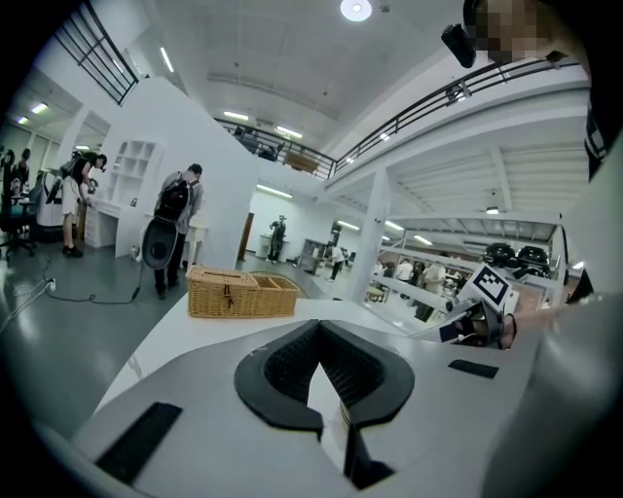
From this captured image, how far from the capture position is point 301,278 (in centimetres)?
361.7

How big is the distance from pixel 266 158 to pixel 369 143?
287.8cm

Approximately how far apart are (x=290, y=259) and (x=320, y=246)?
119.4 centimetres

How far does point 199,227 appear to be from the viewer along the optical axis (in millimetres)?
1789

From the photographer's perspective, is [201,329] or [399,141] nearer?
[201,329]

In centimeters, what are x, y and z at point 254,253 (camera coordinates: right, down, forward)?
(-205.0, 16.4, 473.5)

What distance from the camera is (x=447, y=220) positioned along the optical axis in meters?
1.262

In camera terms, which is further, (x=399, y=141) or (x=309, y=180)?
(x=309, y=180)

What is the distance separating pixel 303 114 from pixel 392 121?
15.356 feet

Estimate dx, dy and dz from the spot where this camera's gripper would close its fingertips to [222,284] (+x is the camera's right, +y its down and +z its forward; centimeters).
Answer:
(-22.5, 3.1, 19.5)

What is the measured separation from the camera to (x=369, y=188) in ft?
10.112

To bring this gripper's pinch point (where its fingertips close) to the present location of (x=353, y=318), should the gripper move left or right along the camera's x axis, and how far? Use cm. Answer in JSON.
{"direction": "right", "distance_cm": 14.0}

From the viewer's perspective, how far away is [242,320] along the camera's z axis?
1.111 feet

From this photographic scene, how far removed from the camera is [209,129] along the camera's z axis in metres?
1.834

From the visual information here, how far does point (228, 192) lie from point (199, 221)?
0.684 m

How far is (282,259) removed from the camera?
4916 mm

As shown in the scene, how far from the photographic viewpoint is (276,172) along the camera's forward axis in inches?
154.53

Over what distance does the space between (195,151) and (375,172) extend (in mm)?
3103

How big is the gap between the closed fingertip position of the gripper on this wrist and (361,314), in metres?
0.558

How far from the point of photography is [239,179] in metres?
2.228

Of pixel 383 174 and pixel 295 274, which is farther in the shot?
pixel 295 274

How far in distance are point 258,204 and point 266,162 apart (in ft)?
4.820

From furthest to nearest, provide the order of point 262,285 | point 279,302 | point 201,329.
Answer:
1. point 262,285
2. point 279,302
3. point 201,329

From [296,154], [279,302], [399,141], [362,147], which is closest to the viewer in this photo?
[279,302]

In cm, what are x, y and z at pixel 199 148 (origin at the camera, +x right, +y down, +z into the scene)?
(-198.5, -171.3, 183.0)

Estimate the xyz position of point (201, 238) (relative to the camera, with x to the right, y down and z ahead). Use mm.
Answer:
(-1777, -153, 1973)

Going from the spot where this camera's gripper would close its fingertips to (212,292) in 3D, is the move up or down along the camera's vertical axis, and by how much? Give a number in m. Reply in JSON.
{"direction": "down", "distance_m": 0.048}
